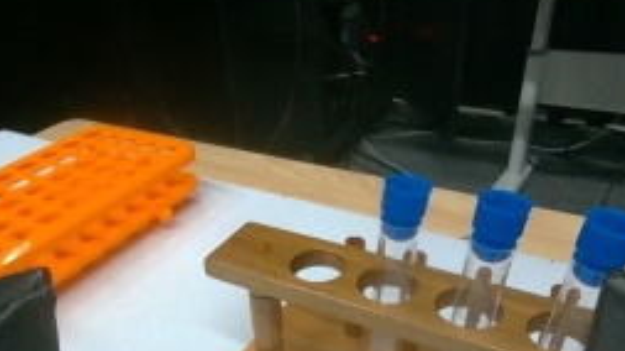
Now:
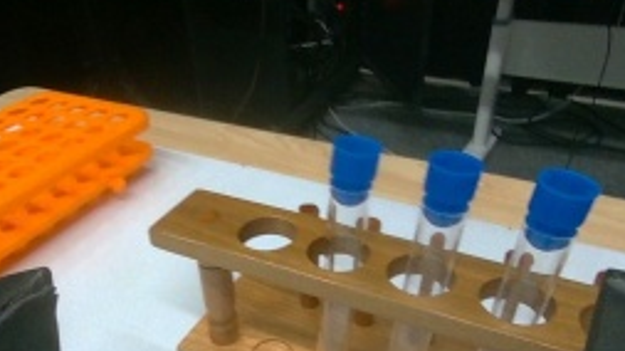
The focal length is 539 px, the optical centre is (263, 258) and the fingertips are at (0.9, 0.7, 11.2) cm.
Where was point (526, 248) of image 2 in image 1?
[573, 283]
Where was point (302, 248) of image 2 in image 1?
[352, 280]
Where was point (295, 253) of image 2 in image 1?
[344, 285]
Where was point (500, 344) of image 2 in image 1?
out of view
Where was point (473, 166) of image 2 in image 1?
[523, 205]
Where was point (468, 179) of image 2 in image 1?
[518, 217]
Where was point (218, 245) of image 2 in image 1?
[270, 276]
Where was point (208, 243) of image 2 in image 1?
[260, 273]
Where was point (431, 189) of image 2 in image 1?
[480, 226]
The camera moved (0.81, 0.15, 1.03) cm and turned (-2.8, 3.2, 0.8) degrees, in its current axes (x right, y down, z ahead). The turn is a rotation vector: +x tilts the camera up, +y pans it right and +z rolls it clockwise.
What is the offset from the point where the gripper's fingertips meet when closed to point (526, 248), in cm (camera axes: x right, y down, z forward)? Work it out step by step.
Match in image 1: (573, 283)
Lens distortion: small
With the camera's turn undone = (573, 283) rotated by (2.8, -3.2, -0.8) degrees = (534, 252)
Parallax in x = 534 − 526 = 8 px, too small to triangulate
Estimated depth ≈ 15.9 cm
Right of the camera = (x − centre x) × depth / focal length = (526 − 263) × 15.9 / 539 = 7.8 cm
Down from the camera = (y − centre y) × depth / focal length = (248 − 258) × 15.9 / 539 = -0.3 cm
Offset = (right, down, depth) − fingertips = (7.8, -0.3, 15.9) − (0.9, 0.7, 11.2) = (6.9, -1.0, 4.7) cm
Between the fingers? no
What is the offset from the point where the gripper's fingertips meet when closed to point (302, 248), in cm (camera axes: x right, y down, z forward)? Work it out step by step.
Match in image 1: (352, 280)
Lens distortion: small
With the camera's turn undone = (352, 280) rotated by (2.8, -3.2, -0.8) degrees = (321, 253)
Parallax in x = 321 − 302 = 19 px
Pixels from centre = 321 − 263 = 58 px
Depth = (focal length × move right − pixels from centre × move ahead) / parallax = (539 × 0.81 − 58 × 1.03) / 19 = (436.59 − 59.74) / 19 = 376.85 / 19 = 19.8 cm
Right of the camera = (x − centre x) × depth / focal length = (302 − 263) × 19.8 / 539 = 1.4 cm
Down from the camera = (y − centre y) × depth / focal length = (248 − 258) × 19.8 / 539 = -0.4 cm
Offset = (right, down, depth) − fingertips = (1.4, -0.4, 19.8) − (0.9, 0.7, 11.2) = (0.5, -1.1, 8.6) cm
Between the fingers? no
